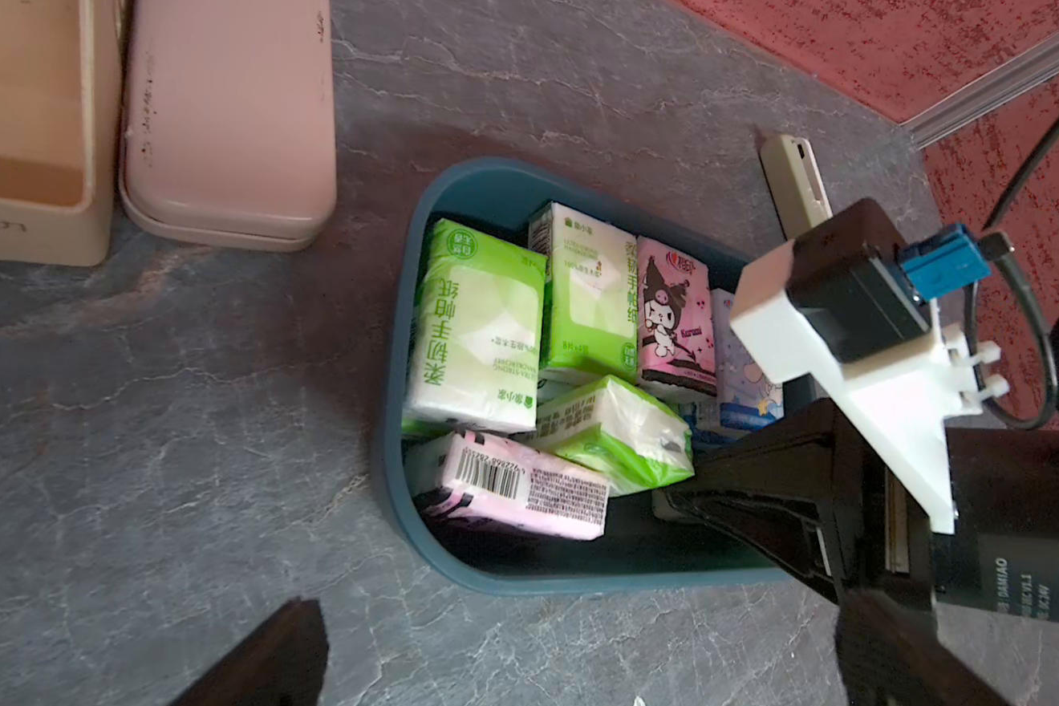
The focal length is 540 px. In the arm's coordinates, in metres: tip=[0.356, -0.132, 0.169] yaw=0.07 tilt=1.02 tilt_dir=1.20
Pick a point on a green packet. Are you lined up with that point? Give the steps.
Green packet: at (607, 428)
Going straight down, the gripper lands at: (356, 591)
Offset right in the image ≈ 0.067 m
Offset up in the image ≈ 0.054 m
Image right, in the arm's axes = (cos(yaw), sin(yaw)) = (cos(0.07), sin(0.07)) = (0.998, 0.070)
Image up, in the arm's axes = (-sin(yaw), cos(yaw)) = (-0.070, 0.998)
Move = offset right × image right + offset up × image up = 0.067 × (0.998, 0.070) + 0.054 × (-0.070, 0.998) = (0.063, 0.059) m
Goal = tip + move = (0.356, -0.132) + (0.063, 0.059) = (0.419, -0.073) m
Distance to move = √(0.063² + 0.059²) = 0.086 m
Lined up (within 0.02 m)? 0.086 ≥ 0.02, so no
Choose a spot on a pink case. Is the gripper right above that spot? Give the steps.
Pink case: at (228, 177)
Going straight down, the gripper lands at: (356, 591)
Offset right in the image ≈ -0.075 m
Offset up in the image ≈ 0.135 m
Image right, in the arm's axes = (cos(yaw), sin(yaw)) = (cos(0.07), sin(0.07)) = (0.998, 0.070)
Image up, in the arm's axes = (-sin(yaw), cos(yaw)) = (-0.070, 0.998)
Move = offset right × image right + offset up × image up = -0.075 × (0.998, 0.070) + 0.135 × (-0.070, 0.998) = (-0.084, 0.129) m
Goal = tip + move = (0.356, -0.132) + (-0.084, 0.129) = (0.272, -0.003) m
Distance to move = √((-0.084)² + 0.129²) = 0.154 m
Lined up (within 0.02 m)? 0.154 ≥ 0.02, so no
